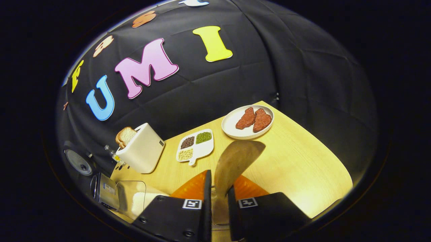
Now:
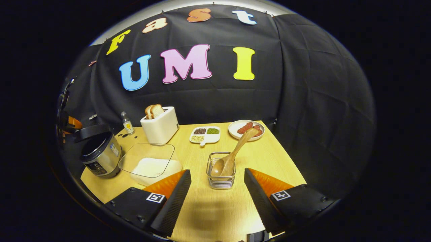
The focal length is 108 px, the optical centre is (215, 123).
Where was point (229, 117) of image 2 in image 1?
[223, 109]
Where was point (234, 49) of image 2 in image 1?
[194, 31]
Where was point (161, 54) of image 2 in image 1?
[116, 69]
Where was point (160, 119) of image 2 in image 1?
[132, 146]
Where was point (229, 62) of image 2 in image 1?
[194, 46]
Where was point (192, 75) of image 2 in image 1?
[155, 77]
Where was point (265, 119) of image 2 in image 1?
[266, 97]
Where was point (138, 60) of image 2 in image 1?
[97, 86]
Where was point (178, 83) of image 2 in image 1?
[145, 92]
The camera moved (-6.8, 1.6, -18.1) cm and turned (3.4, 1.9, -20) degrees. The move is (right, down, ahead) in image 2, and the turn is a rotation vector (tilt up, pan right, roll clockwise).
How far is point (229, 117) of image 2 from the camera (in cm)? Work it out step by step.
In image 1: (223, 109)
Lens distortion: small
Corrected for the turn = (223, 109) rotated by (-3.4, -1.9, 20) degrees = (223, 118)
Parallax in x = 223 - 229 = -6 px, too small to triangulate
Depth by eye ~ 84.6 cm
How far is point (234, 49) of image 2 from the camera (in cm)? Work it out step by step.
In image 1: (194, 31)
Lens distortion: too large to triangulate
Depth by eye ~ 59.1 cm
